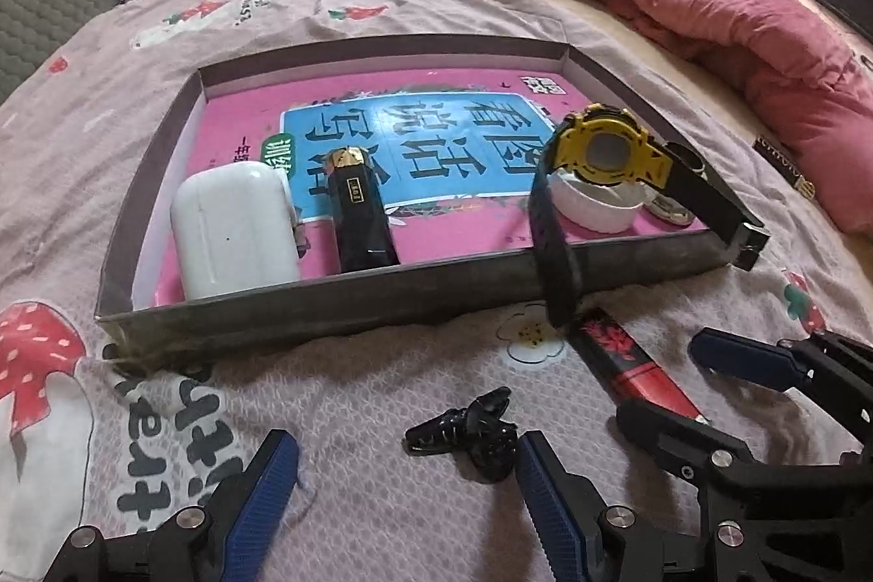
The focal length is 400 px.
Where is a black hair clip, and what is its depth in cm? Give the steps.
Location: (469, 433)
Edge pixels: (452, 408), (485, 482)
Size in the image = √((485 − 452)² + (482 − 408)²) = 81 px
Real size ≈ 2.7 cm
Depth = focal length × real size ÷ size in the image = 400 × 2.7 ÷ 81 = 13.3 cm
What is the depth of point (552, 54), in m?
0.266
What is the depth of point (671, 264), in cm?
15.8
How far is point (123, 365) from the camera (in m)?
0.130
